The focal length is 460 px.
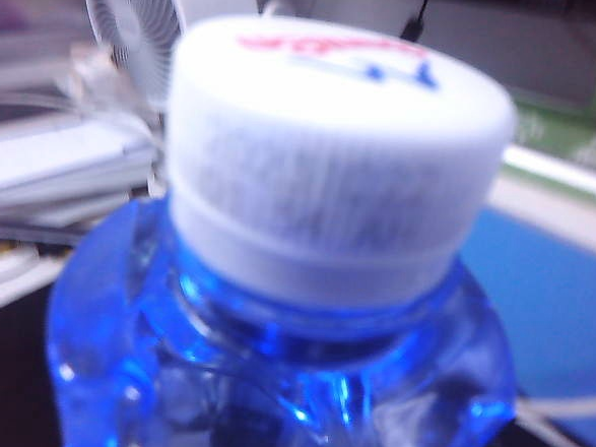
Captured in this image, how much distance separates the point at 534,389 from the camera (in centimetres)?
27.1

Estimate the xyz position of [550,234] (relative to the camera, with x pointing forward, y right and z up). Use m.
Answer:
(0.235, 0.128, -0.005)

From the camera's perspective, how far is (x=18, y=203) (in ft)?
1.414

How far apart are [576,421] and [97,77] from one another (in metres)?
0.545

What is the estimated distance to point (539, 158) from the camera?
281mm

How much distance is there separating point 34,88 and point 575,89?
60.0 centimetres

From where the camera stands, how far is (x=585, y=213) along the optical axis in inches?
9.27

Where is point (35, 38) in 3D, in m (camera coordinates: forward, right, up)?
(0.611, -0.347, 0.245)

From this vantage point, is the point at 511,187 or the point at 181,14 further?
the point at 181,14

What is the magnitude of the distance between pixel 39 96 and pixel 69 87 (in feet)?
0.176

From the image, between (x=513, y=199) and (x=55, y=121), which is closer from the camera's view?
(x=513, y=199)

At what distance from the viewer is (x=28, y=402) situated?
9.32 inches

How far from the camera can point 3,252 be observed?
0.364 meters

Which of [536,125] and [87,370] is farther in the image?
[536,125]

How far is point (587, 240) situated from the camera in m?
0.226

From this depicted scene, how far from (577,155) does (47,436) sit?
33.3cm

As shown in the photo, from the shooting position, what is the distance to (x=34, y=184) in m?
0.438

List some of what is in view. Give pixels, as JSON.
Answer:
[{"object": "ribbed white plastic cap", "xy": [334, 142]}]
